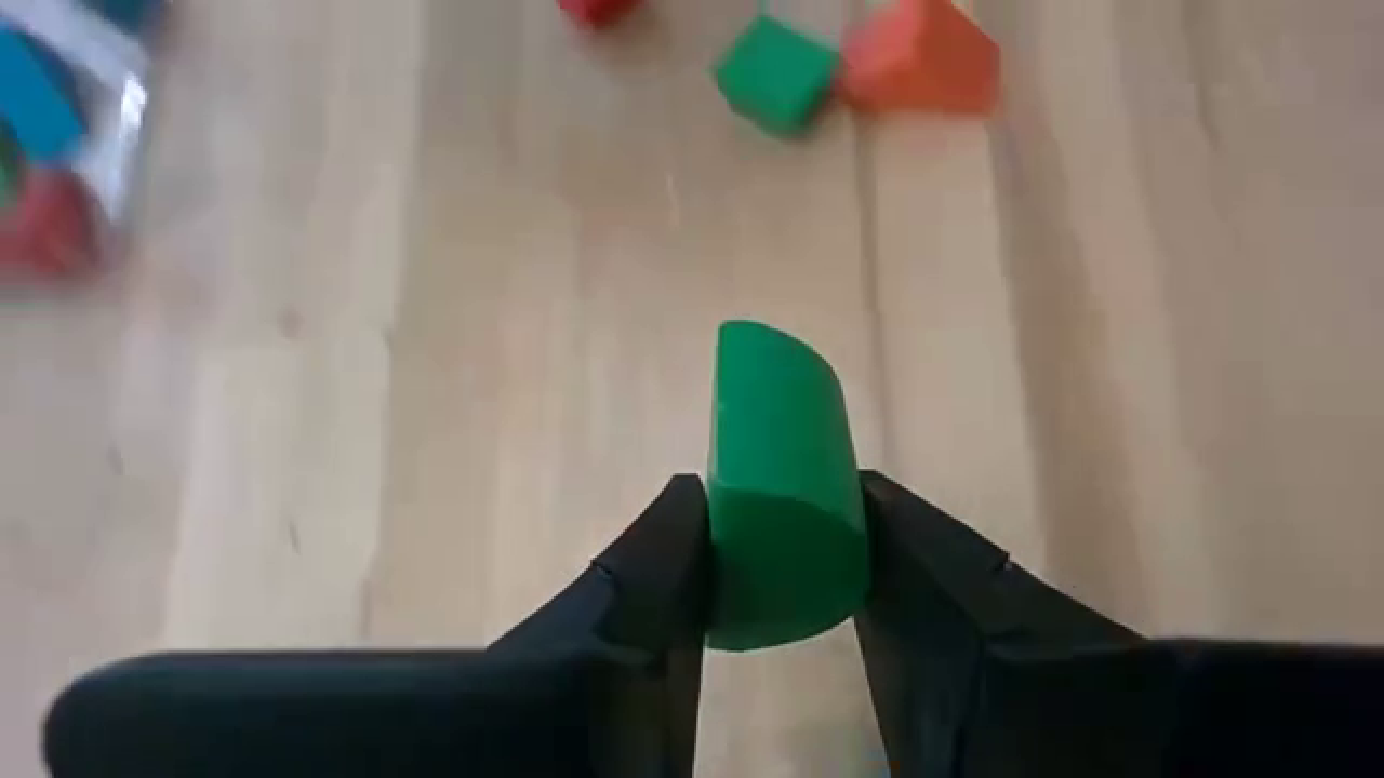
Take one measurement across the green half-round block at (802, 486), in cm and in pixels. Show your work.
Actual size ≈ 2.0 cm
Edges: (706, 486), (859, 486)
Size in the image = 859 − 706 = 153 px
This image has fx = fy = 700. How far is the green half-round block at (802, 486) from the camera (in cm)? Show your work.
Distance = focal length × actual size ÷ size in the image = 700 × 2.0 ÷ 153 = 9.2 cm
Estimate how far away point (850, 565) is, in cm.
8.6
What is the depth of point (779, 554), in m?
0.085
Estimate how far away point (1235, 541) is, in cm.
20.7
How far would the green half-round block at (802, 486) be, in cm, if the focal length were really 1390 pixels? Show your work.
Distance = focal length × actual size ÷ size in the image = 1390 × 2.0 ÷ 153 = 18.2 cm
